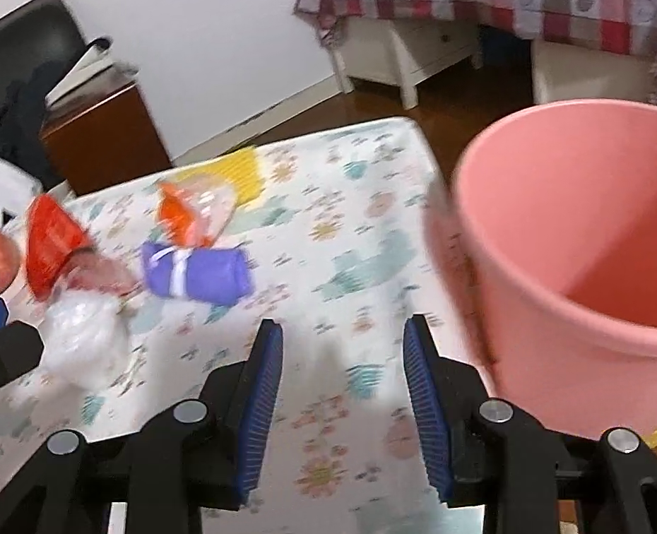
Determine whether the spot at pixel (573, 50) or the spot at pixel (314, 381) is closer to the camera.
(1) the spot at pixel (573, 50)
(2) the spot at pixel (314, 381)

(2)

Roughly how far is the spot at pixel (297, 58) from the spot at pixel (215, 214) in the actual scene?
(1) 90.8cm
(2) 144.8cm

(2)

Estimate the camera's range to the spot at pixel (297, 58).
(1) 154.6cm
(2) 250.9cm

(1)

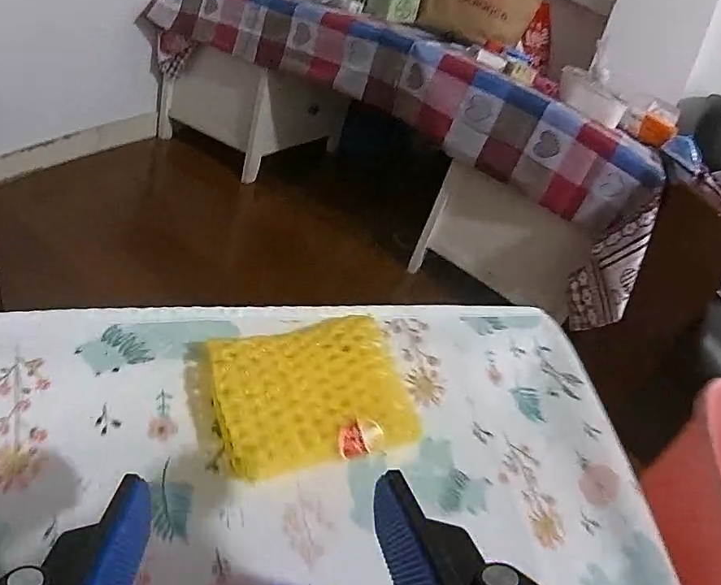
Determine whether the spot at pixel (488, 19) or the spot at pixel (584, 207) is closer to the camera.
(1) the spot at pixel (488, 19)
(2) the spot at pixel (584, 207)

(2)

Roughly how far is the spot at pixel (488, 19) from the spot at pixel (584, 207) in the actual scene?
(1) 59.5cm
(2) 124.0cm

(1)

Estimate the camera's range to the spot at pixel (72, 171).
(1) 117.1cm
(2) 174.3cm

(1)

